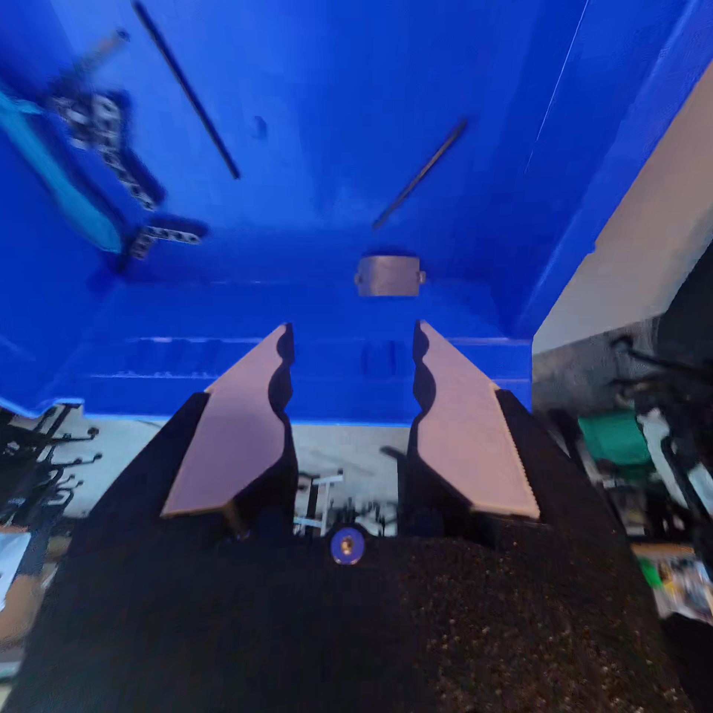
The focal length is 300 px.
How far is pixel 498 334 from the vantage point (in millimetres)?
181

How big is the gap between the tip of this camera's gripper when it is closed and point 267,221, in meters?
0.088

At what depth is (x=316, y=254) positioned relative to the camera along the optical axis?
195 millimetres

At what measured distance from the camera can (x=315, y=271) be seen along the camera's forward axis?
0.676 ft

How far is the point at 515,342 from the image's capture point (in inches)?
6.98

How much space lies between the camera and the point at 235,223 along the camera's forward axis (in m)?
0.180

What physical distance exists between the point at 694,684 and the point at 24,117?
446 mm

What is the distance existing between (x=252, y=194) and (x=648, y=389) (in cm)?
184.6

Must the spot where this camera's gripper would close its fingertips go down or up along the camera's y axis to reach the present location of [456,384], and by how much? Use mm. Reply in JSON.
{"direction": "down", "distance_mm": 24}

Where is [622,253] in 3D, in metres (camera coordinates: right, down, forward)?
(0.164, -0.064, 0.184)

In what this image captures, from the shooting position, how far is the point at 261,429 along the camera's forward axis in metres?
0.079

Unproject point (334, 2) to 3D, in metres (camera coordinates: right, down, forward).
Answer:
(-0.008, -0.129, 0.109)

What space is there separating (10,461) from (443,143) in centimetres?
297.5

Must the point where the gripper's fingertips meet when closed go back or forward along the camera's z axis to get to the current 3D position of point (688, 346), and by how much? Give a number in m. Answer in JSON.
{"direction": "forward", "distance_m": 0.096}

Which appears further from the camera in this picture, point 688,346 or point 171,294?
point 688,346

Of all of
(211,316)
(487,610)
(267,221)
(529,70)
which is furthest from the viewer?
(211,316)

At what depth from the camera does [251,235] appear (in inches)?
7.31

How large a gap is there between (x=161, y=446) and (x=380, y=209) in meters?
0.155

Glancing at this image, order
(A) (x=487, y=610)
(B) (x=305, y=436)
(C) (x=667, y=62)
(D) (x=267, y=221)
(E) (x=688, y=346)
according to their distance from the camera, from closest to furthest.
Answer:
(A) (x=487, y=610) < (C) (x=667, y=62) < (D) (x=267, y=221) < (E) (x=688, y=346) < (B) (x=305, y=436)

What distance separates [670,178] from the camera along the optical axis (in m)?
0.150

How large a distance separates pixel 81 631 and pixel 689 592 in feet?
7.260

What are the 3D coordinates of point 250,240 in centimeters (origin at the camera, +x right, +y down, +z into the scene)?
(-6.7, -7.3, 18.9)

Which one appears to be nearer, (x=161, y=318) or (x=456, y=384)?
(x=456, y=384)

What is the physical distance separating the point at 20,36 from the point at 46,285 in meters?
0.114

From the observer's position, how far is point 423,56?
0.119 m

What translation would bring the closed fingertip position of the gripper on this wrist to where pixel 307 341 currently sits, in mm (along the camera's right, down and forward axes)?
(-31, 5, 37)

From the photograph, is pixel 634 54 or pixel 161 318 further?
pixel 161 318
